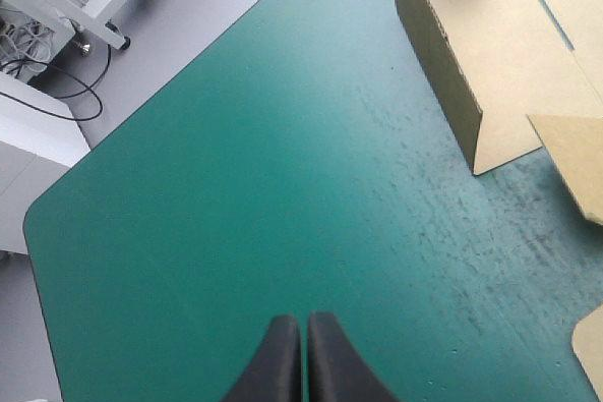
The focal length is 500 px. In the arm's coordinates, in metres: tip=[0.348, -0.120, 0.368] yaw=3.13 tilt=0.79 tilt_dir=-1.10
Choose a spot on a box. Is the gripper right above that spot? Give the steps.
Box: at (504, 70)
Spot straight below the gripper: (471, 369)
Error right in the picture ≈ 0.057 m
Error up in the picture ≈ 0.231 m
Picture right, in the arm's axes = (cos(yaw), sin(yaw)) = (cos(3.13), sin(3.13)) = (-1.000, 0.012)
Picture up, in the arm's axes = (-sin(yaw), cos(yaw)) = (-0.012, -1.000)
Move = error right · picture right + error up · picture up = 0.057 · (-1.000, 0.012) + 0.231 · (-0.012, -1.000) = (-0.060, -0.230) m
Goal = tip + move = (0.348, -0.120) + (-0.060, -0.230) = (0.288, -0.350) m
Distance to move = √((-0.060)² + (-0.230)²) = 0.238 m
Lined up (within 0.02 m)? 0.238 ≥ 0.02, so no
